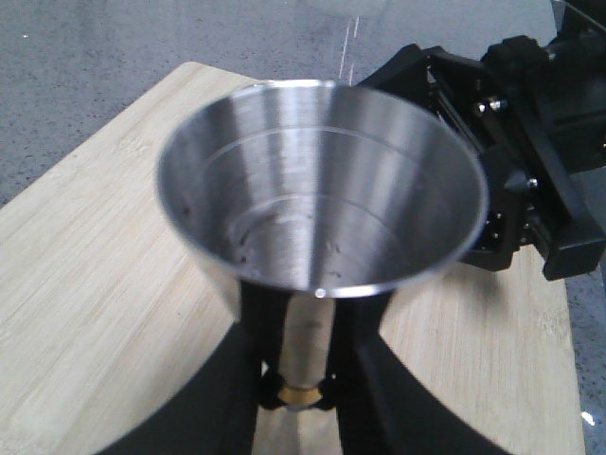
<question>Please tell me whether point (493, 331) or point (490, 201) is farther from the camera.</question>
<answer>point (493, 331)</answer>
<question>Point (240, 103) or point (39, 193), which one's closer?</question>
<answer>point (240, 103)</answer>
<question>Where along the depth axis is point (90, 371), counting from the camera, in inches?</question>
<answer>7.0</answer>
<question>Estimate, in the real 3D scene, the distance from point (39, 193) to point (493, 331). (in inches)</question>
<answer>9.1</answer>
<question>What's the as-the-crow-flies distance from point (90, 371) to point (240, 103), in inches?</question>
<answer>5.3</answer>
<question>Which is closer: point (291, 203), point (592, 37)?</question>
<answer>point (291, 203)</answer>
